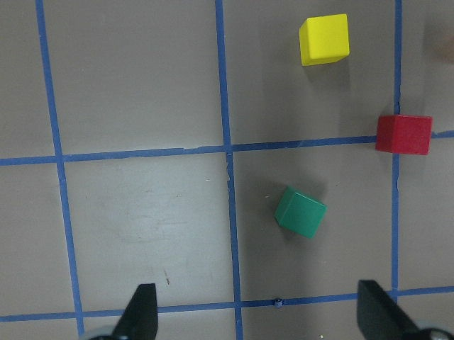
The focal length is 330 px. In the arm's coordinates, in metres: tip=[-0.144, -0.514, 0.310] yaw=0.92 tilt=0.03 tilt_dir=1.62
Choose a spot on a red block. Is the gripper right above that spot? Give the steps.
Red block: at (402, 134)
Spot straight below the gripper: (233, 191)
Error right in the picture ≈ 0.213 m
Error up in the picture ≈ 0.077 m
Picture right, in the arm's axes = (cos(yaw), sin(yaw)) = (cos(0.92), sin(0.92)) = (0.606, 0.796)
Picture up, in the arm's axes = (-sin(yaw), cos(yaw)) = (-0.796, 0.606)
Move = error right × picture right + error up × picture up = 0.213 × (0.606, 0.796) + 0.077 × (-0.796, 0.606) = (0.068, 0.216) m
New position = tip + move = (-0.144, -0.514) + (0.068, 0.216) = (-0.076, -0.298) m
Distance to move = √(0.068² + 0.216²) = 0.226 m
Lined up (within 0.02 m)? 0.226 ≥ 0.02, so no
